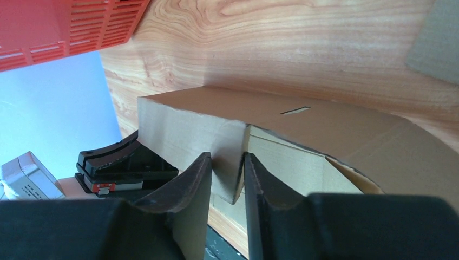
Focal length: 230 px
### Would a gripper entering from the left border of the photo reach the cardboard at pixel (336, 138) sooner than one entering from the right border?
no

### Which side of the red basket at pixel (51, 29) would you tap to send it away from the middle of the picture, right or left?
right

